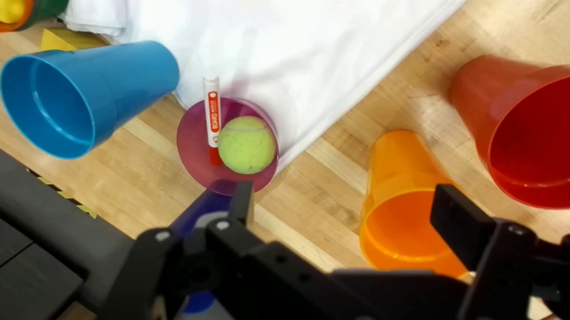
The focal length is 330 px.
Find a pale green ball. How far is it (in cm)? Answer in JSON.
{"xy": [246, 142], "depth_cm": 33.4}
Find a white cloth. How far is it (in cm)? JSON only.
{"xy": [91, 16], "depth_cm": 35.0}
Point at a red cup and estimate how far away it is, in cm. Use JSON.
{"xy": [509, 94], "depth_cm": 20.2}
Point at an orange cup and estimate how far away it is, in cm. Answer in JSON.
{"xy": [402, 243], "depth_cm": 28.2}
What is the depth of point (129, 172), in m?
0.475
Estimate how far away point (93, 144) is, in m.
0.278
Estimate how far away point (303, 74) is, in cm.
35.3
